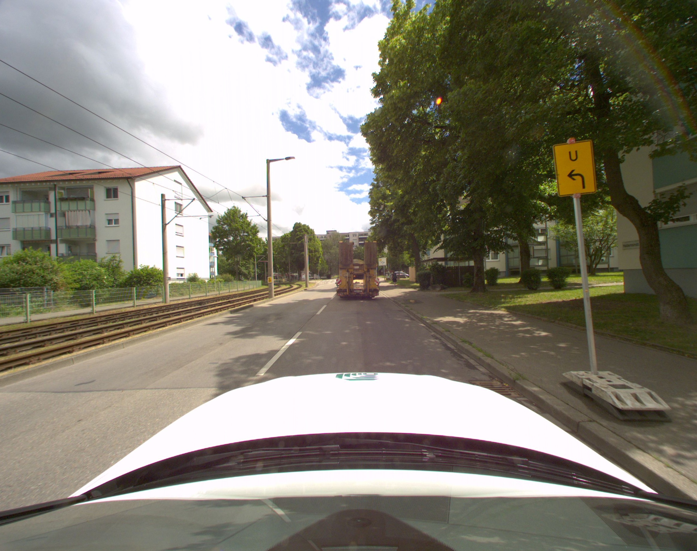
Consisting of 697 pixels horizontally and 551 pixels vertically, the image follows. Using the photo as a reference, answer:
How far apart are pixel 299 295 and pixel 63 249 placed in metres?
27.0

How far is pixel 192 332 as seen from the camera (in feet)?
23.9

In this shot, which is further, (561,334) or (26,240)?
(26,240)

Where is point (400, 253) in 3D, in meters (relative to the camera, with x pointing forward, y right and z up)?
(47.66, 8.67, 3.65)

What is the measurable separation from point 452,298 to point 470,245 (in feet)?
9.71

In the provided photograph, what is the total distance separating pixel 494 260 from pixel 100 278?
3763 centimetres

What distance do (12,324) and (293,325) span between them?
1106 centimetres

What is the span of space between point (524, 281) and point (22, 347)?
63.1 ft

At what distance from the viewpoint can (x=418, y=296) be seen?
15607mm

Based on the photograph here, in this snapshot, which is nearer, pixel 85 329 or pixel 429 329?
pixel 429 329

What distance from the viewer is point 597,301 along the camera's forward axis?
342 inches

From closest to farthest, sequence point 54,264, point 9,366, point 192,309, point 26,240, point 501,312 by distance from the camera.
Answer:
1. point 9,366
2. point 501,312
3. point 192,309
4. point 54,264
5. point 26,240

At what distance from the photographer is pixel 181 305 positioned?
1713 centimetres

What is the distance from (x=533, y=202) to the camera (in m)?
12.1

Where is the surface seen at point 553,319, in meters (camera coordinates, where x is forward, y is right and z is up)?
(6.76, 5.19, -1.16)

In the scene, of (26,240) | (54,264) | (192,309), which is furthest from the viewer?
(26,240)

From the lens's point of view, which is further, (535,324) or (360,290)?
(360,290)

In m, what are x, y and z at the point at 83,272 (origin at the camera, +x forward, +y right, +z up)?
(17.28, -17.89, 0.13)

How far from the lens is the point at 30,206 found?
86.6ft

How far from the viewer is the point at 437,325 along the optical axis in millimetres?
7200

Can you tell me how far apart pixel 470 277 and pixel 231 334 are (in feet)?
54.0

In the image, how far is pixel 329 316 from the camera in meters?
9.51

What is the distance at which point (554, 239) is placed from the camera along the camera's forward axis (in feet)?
105
